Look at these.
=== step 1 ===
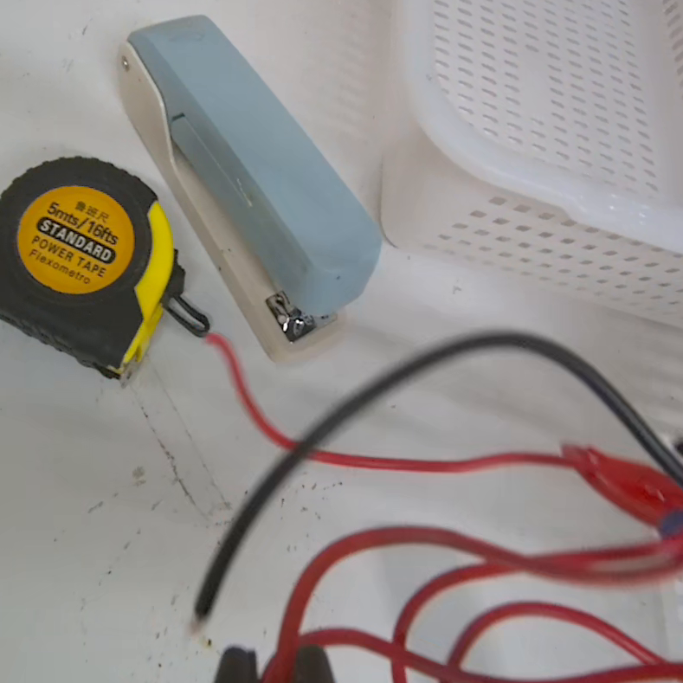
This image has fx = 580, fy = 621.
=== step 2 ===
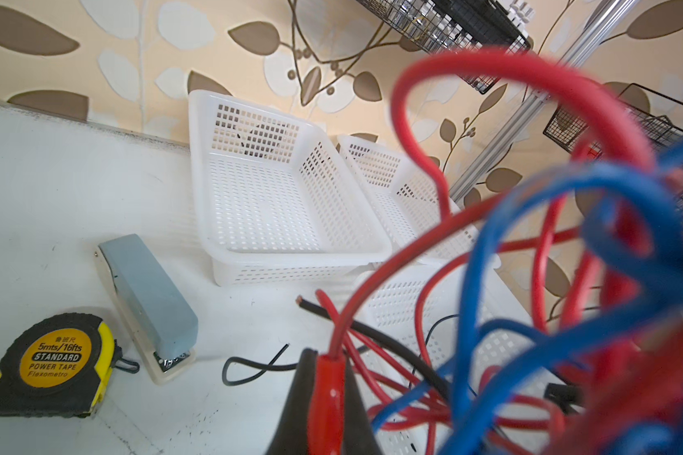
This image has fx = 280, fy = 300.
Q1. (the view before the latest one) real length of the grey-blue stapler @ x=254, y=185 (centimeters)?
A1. 13.8 cm

